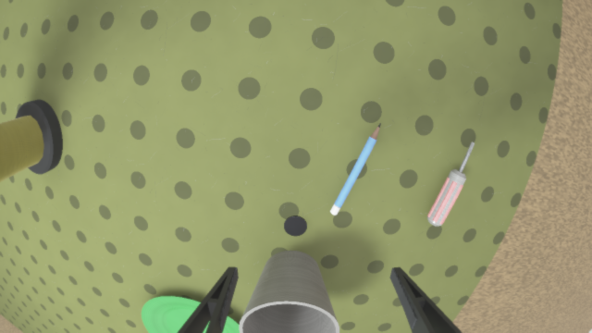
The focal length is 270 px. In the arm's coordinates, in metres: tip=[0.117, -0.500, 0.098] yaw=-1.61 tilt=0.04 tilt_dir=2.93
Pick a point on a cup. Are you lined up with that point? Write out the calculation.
Cup: at (290, 287)
Spot straight below the gripper: (308, 174)
Gap right in the image: about -0.013 m
Gap up in the image: about -0.074 m
Image right, in the arm's axes = (cos(yaw), sin(yaw)) = (cos(-1.61), sin(-1.61)) = (-0.039, -0.999)
Image up, in the arm's axes = (-sin(yaw), cos(yaw)) = (0.999, -0.039)
Move = gap right * image right + gap up * image up = -0.013 * (-0.039, -0.999) + (-0.074) * (0.999, -0.039) = (-0.073, 0.016) m
Goal = tip + move = (0.117, -0.500) + (-0.073, 0.016) = (0.044, -0.484) m
Distance to move = sqrt((-0.073)^2 + 0.016^2) = 0.075 m
Lined up (within 0.02 m)? 0.075 >= 0.02, so no
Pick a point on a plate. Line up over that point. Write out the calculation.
Plate: at (174, 315)
Spot straight below the gripper: (308, 174)
Gap right in the image: about -0.171 m
Gap up in the image: about -0.208 m
Image right, in the arm's axes = (cos(yaw), sin(yaw)) = (cos(-1.61), sin(-1.61)) = (-0.039, -0.999)
Image up, in the arm's axes = (-sin(yaw), cos(yaw)) = (0.999, -0.039)
Move = gap right * image right + gap up * image up = -0.171 * (-0.039, -0.999) + (-0.208) * (0.999, -0.039) = (-0.201, 0.179) m
Goal = tip + move = (0.117, -0.500) + (-0.201, 0.179) = (-0.084, -0.321) m
Distance to move = sqrt((-0.201)^2 + 0.179^2) = 0.269 m
Lined up to begin with (within 0.02 m)? 0.269 >= 0.02, so no
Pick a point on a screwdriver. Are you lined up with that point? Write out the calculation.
Screwdriver: at (449, 193)
Spot straight below the gripper: (308, 174)
Gap right in the image: about 0.134 m
Gap up in the image: about -0.011 m
Image right, in the arm's axes = (cos(yaw), sin(yaw)) = (cos(-1.61), sin(-1.61)) = (-0.039, -0.999)
Image up, in the arm's axes = (-sin(yaw), cos(yaw)) = (0.999, -0.039)
Move = gap right * image right + gap up * image up = 0.134 * (-0.039, -0.999) + (-0.011) * (0.999, -0.039) = (-0.016, -0.133) m
Goal = tip + move = (0.117, -0.500) + (-0.016, -0.133) = (0.101, -0.633) m
Distance to move = sqrt((-0.016)^2 + (-0.133)^2) = 0.134 m
Lined up (within 0.02 m)? 0.134 >= 0.02, so no
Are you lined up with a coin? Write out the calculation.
Coin: at (295, 226)
Spot straight below the gripper: (308, 174)
Gap right in the image: about -0.010 m
Gap up in the image: about -0.052 m
Image right, in the arm's axes = (cos(yaw), sin(yaw)) = (cos(-1.61), sin(-1.61)) = (-0.039, -0.999)
Image up, in the arm's axes = (-sin(yaw), cos(yaw)) = (0.999, -0.039)
Move = gap right * image right + gap up * image up = -0.010 * (-0.039, -0.999) + (-0.052) * (0.999, -0.039) = (-0.052, 0.012) m
Goal = tip + move = (0.117, -0.500) + (-0.052, 0.012) = (0.065, -0.488) m
Distance to move = sqrt((-0.052)^2 + 0.012^2) = 0.053 m
Lined up (within 0.02 m)? 0.053 >= 0.02, so no
